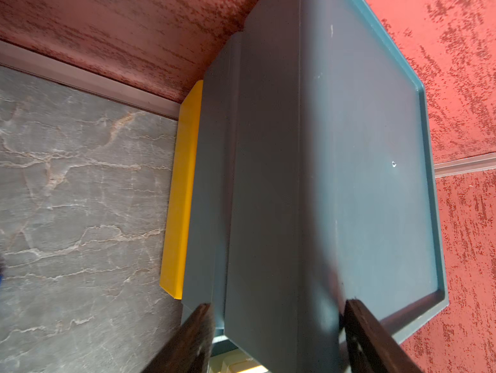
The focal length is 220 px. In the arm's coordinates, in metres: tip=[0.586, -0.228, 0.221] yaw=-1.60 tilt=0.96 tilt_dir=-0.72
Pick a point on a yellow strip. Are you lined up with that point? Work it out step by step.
Yellow strip: at (182, 183)
Where the gripper would land if it went straight down: (279, 311)
Gap right in the picture ≈ 0.000 m
Gap up in the picture ≈ 0.081 m
Picture right, in the arm's axes = (cos(yaw), sin(yaw)) = (cos(-1.60), sin(-1.60)) = (-0.029, -1.000)
Picture up, in the arm's axes = (-sin(yaw), cos(yaw)) = (1.000, -0.029)
Move = gap right × picture right + gap up × picture up = 0.000 × (-0.029, -1.000) + 0.081 × (1.000, -0.029) = (0.081, -0.002) m
Target = tip + move = (0.586, -0.228) + (0.081, -0.002) = (0.667, -0.230) m
Distance to move = √(0.081² + (-0.002)²) = 0.081 m
Lined up (within 0.02 m)? 0.081 ≥ 0.02, so no
